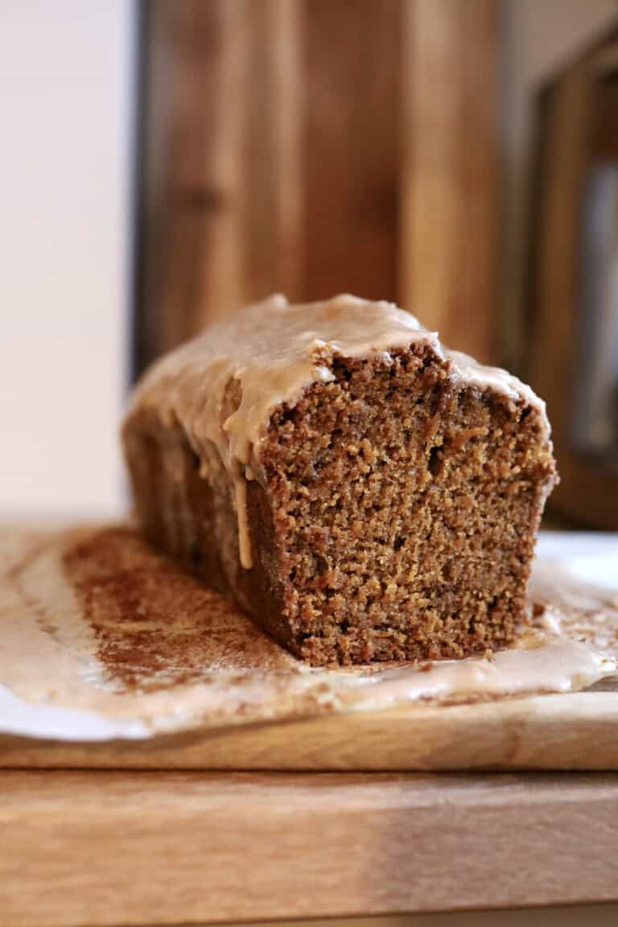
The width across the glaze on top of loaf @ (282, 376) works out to 10.4 cm.
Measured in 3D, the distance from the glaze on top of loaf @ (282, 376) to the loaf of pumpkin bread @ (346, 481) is 4.6 cm.
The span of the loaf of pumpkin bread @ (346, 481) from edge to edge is 13.1 cm.
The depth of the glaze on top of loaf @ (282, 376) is 52.6 cm.
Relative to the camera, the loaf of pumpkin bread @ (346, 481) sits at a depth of 53.5 cm.
